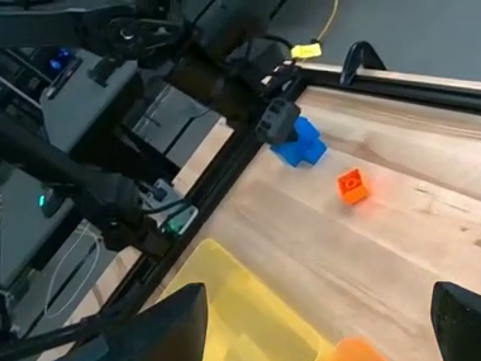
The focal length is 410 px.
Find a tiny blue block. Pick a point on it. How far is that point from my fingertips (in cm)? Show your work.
Where the fingertips would meet: pixel (326, 299), depth ≈ 10.9 cm
Tiny blue block: pixel (306, 150), depth ≈ 58.1 cm
Ahead = object depth − fingertip depth = 58.1 − 10.9 = 47.2 cm
Right of the fingertips ≈ 1.9 cm
Down from the fingertips ≈ -13.0 cm
Distance = √(ahead² + right² + down²) = √(47.2² + 1.9² + (-13.0)²) = 49.0 cm
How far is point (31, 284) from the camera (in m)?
3.382
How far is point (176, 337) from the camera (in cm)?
8.4
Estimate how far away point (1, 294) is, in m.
3.254
